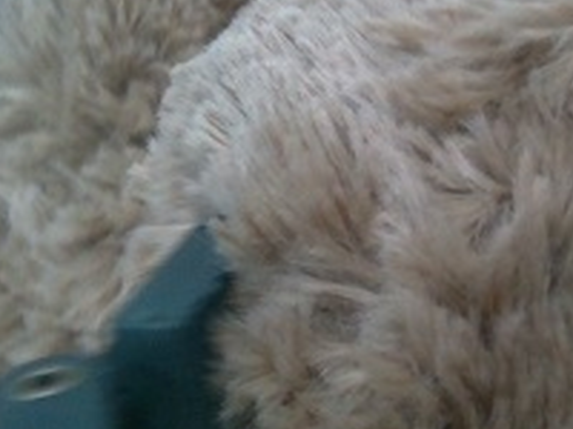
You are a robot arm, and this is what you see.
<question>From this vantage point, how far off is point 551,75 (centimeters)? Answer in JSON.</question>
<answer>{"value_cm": 7}</answer>
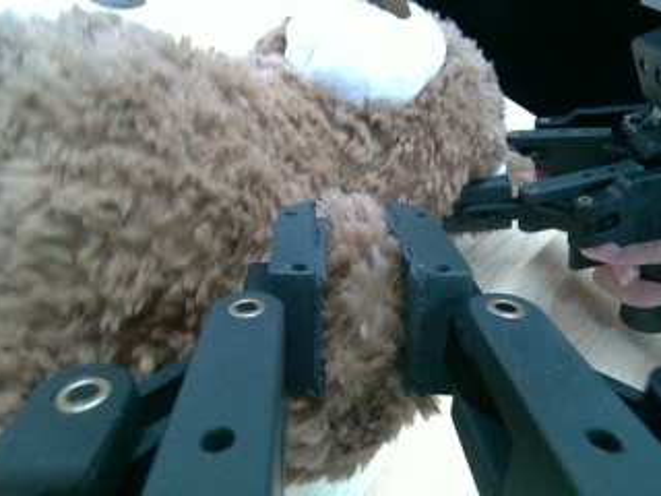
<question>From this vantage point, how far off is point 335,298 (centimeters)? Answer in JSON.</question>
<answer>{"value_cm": 9}</answer>
